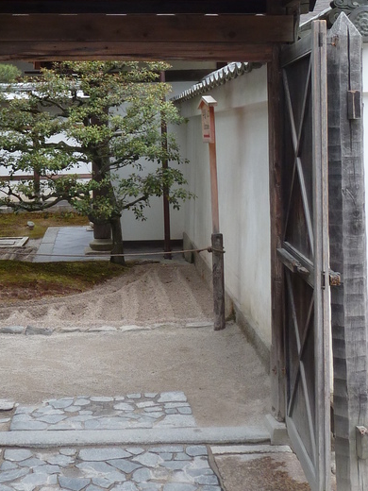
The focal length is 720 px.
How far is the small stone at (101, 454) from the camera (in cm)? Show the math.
Edge pixels: (78, 456), (131, 454)
Real span ~ 35.8 cm
Span in the image = sqrt((131 - 78)**2 + (456 - 454)**2) = 53 px
Depth = focal length * real span / span in the image = 720 * 35.8 / 53 = 486.3 cm
